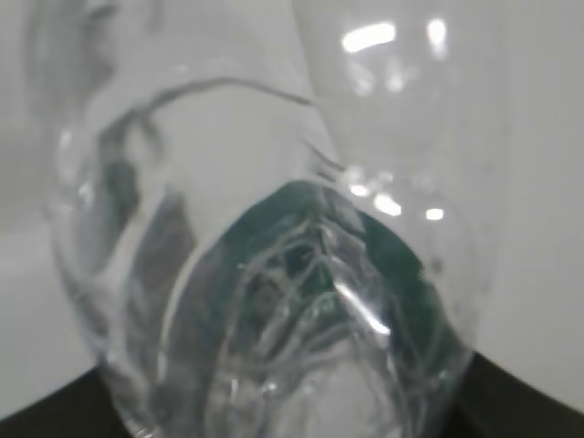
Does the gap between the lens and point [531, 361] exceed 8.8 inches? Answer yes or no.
Yes
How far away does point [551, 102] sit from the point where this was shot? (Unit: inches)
13.4 inches
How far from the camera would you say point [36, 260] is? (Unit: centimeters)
22.4 centimeters
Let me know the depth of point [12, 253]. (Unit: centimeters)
21.4 centimeters
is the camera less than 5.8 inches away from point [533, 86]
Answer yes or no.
No
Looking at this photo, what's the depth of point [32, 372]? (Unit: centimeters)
21.2 centimeters
